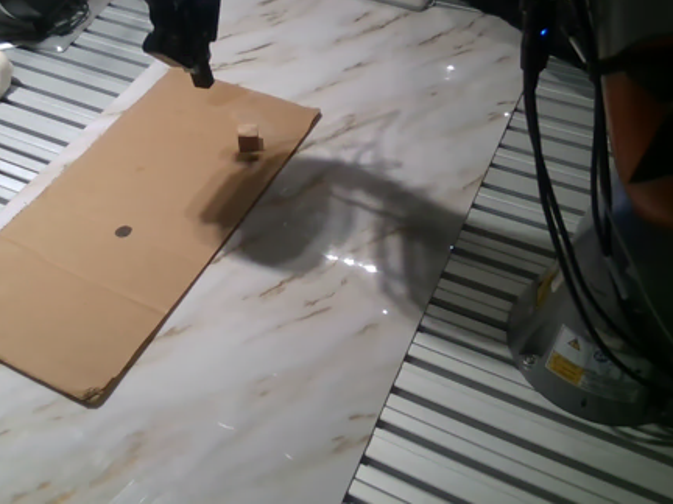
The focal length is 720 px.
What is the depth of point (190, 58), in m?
0.801
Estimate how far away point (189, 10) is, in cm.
76.2
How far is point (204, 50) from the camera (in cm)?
81.5
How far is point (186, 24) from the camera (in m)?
0.764
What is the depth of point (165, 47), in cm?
75.1
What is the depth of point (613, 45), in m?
0.502
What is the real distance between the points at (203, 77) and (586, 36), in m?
0.435
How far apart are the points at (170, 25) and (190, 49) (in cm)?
4.2
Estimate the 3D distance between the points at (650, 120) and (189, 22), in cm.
47.3
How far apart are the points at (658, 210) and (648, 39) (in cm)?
12.2
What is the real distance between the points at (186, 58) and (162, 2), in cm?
7.1
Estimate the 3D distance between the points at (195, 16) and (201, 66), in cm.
5.7
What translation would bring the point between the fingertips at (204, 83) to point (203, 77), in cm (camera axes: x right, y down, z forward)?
0.1, -0.3, -2.2
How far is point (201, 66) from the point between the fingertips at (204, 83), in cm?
3.3
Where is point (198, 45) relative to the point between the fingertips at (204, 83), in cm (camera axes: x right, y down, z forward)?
-0.3, -3.7, -2.9
